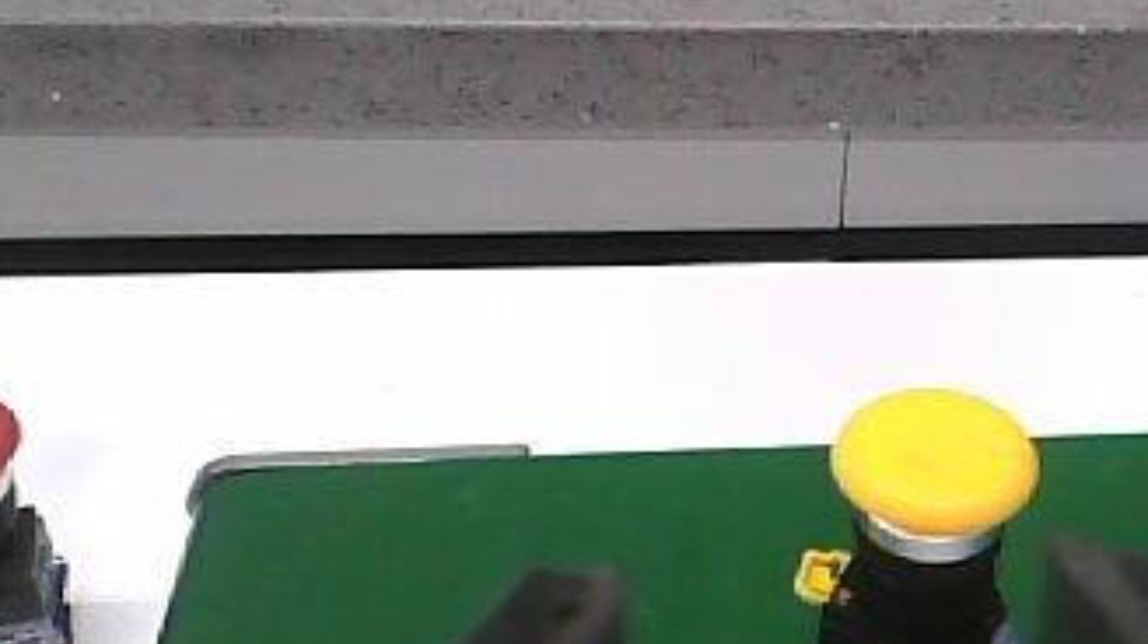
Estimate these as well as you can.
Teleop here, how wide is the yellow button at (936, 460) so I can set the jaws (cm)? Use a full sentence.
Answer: A gripper closing on the yellow button at (936, 460) needs an opening of about 3.8 cm.
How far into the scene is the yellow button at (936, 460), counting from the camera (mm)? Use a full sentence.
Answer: The camera is separated from the yellow button at (936, 460) by 322 mm.
